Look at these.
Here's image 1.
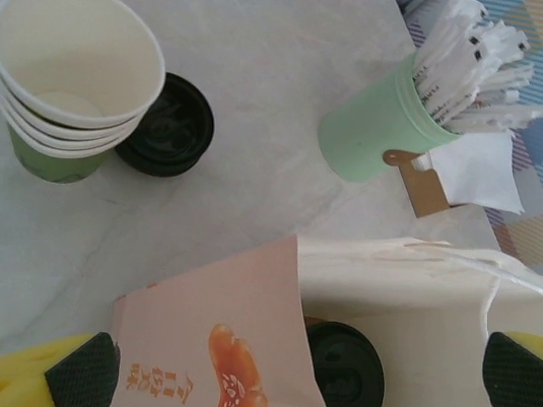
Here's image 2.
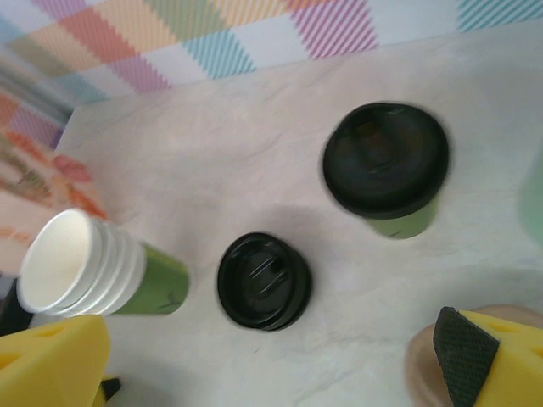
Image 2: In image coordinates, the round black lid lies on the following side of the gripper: right.
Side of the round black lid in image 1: left.
